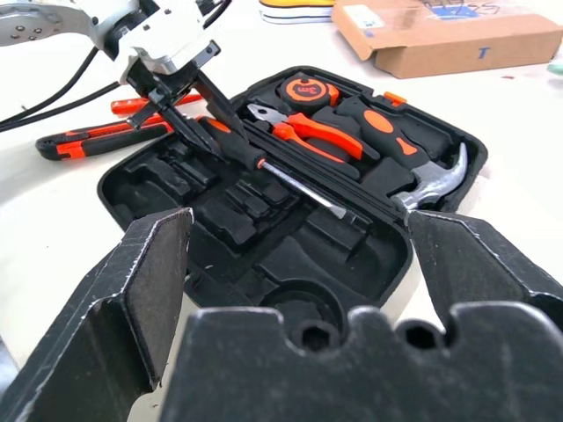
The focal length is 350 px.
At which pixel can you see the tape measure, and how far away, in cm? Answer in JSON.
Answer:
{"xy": [303, 90], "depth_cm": 38.8}

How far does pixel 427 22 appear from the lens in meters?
0.414

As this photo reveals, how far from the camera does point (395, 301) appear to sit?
235mm

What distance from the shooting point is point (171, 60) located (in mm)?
239

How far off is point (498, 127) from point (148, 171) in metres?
0.342

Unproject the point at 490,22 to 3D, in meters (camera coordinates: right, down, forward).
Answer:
(0.266, -0.233, 0.434)

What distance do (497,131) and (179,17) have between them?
31.0cm

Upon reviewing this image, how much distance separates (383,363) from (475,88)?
0.444 metres

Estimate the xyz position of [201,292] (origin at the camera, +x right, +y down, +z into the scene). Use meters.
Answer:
(-0.051, 0.056, 0.233)

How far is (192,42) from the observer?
243 mm

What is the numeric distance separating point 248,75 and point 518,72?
12.93 inches

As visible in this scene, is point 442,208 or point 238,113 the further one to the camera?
point 238,113

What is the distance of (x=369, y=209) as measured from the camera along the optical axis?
0.271 meters

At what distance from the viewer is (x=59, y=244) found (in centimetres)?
28.7

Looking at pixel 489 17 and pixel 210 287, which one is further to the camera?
pixel 489 17

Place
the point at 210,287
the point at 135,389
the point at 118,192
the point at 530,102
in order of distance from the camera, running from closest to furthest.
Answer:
the point at 135,389 → the point at 210,287 → the point at 118,192 → the point at 530,102

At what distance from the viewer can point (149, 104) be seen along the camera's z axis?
282mm

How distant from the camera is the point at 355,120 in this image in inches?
13.93
